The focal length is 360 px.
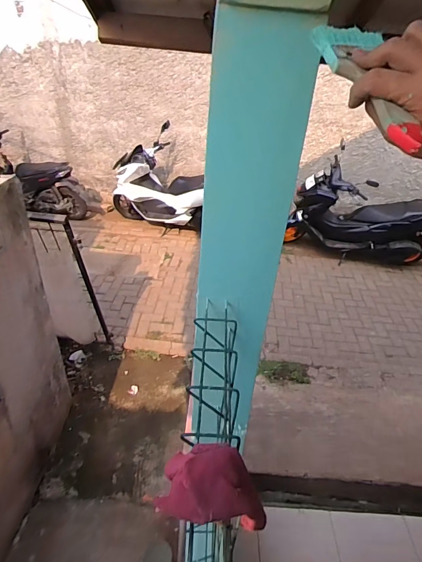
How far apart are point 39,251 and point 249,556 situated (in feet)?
7.034

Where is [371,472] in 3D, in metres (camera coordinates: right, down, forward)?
(1.055, 1.255, 2.431)

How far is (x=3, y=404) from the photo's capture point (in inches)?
76.73

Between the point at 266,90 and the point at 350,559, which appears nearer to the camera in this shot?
the point at 266,90

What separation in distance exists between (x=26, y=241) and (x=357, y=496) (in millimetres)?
2567

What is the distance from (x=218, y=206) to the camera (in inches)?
32.58

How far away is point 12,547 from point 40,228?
1916 mm

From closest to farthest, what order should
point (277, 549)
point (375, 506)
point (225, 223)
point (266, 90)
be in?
point (266, 90), point (225, 223), point (277, 549), point (375, 506)

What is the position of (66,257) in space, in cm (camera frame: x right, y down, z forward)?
(-109.7, -18.0, 278.3)

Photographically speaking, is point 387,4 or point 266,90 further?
point 387,4

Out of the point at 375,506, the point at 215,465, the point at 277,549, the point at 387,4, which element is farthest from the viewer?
the point at 375,506

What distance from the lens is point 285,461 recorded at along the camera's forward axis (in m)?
2.436

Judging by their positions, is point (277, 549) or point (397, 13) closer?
point (397, 13)

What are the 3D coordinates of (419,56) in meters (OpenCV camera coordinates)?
(0.163, -0.175, 0.275)

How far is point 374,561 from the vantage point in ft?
6.564

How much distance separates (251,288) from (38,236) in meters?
1.857

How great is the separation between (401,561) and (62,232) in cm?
289.8

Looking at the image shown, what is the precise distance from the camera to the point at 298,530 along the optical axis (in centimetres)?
212.1

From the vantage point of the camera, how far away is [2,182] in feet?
6.039

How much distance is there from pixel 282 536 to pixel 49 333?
1.877m

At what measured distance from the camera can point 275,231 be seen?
2.869ft

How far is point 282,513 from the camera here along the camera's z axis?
7.028ft

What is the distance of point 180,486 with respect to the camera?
1.916ft
